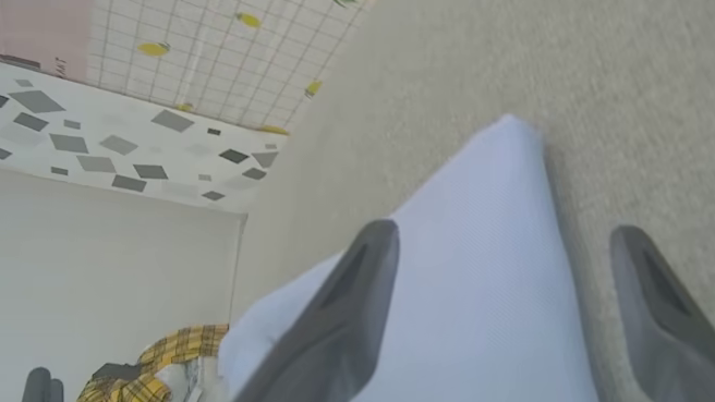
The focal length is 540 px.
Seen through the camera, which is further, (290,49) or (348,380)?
(290,49)

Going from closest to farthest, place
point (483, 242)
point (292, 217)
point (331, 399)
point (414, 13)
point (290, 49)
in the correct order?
point (331, 399), point (483, 242), point (414, 13), point (292, 217), point (290, 49)

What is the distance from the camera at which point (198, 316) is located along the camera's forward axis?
196.0 cm

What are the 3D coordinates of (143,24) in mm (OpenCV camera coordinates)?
(-407, -345, 1157)

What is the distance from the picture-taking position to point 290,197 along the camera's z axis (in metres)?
0.50

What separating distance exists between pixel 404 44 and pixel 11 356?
6.050ft

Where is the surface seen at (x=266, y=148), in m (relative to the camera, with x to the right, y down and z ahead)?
(-0.235, -0.142, 1.553)

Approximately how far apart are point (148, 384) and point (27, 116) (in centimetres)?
75.6

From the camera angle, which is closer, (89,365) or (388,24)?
(388,24)

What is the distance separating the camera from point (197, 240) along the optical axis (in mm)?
1999

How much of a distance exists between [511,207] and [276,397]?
113mm

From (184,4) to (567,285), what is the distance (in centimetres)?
110.0

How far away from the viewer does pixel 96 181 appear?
5.865 ft

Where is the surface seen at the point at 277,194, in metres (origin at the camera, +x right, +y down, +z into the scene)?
(-0.074, -0.006, 0.554)

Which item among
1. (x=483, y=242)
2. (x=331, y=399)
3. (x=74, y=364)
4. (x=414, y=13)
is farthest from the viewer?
(x=74, y=364)

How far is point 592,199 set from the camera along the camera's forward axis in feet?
0.51

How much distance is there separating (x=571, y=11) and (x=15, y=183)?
2.01m

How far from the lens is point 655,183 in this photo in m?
0.14

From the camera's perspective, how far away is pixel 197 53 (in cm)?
122.4

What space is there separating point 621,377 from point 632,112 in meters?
0.08

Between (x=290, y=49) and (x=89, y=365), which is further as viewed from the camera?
(x=89, y=365)

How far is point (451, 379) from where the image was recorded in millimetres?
185

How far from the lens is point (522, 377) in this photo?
0.507 feet
